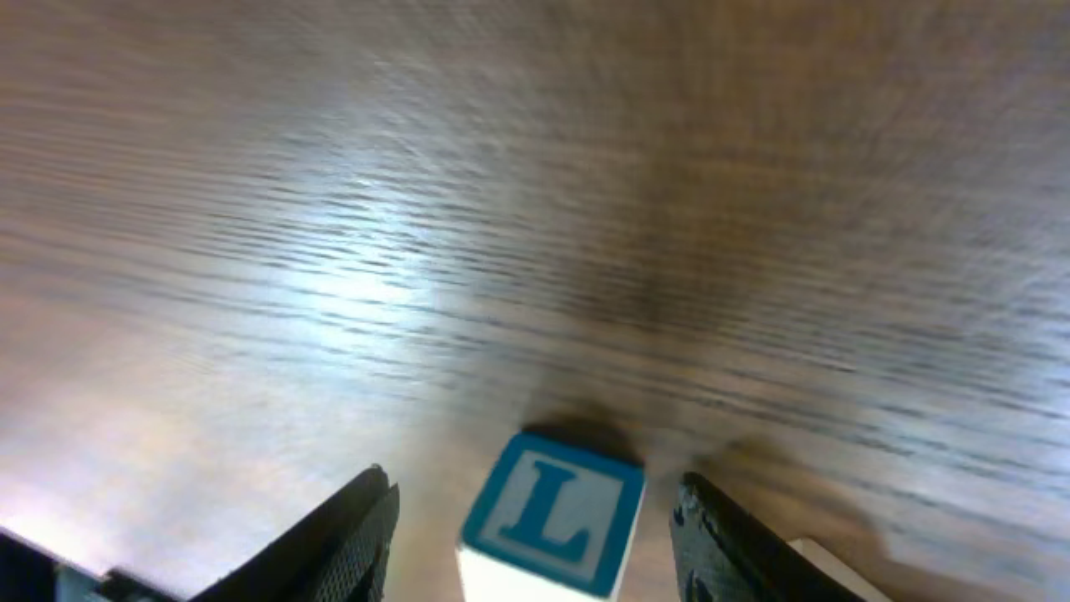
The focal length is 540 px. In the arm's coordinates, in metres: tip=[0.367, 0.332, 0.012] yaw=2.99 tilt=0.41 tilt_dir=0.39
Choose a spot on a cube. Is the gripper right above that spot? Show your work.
Cube: pixel (544, 544)
Going straight down, the gripper lands at: (566, 413)
Gap right in the picture ≈ 0.004 m
Gap up in the picture ≈ -0.007 m
Picture right, in the arm's axes = (cos(yaw), sin(yaw)) = (cos(2.99), sin(2.99)) = (-0.989, 0.151)
Picture up, in the arm's axes = (-sin(yaw), cos(yaw)) = (-0.151, -0.989)
Move = gap right · picture right + gap up · picture up = 0.004 · (-0.989, 0.151) + (-0.007) · (-0.151, -0.989) = (-0.003, 0.008) m
Target = tip + move = (0.367, 0.332) + (-0.003, 0.008) = (0.364, 0.340) m
Distance to move = √((-0.003)² + 0.008²) = 0.009 m
Lined up (within 0.02 m)? 0.009 < 0.02, so yes
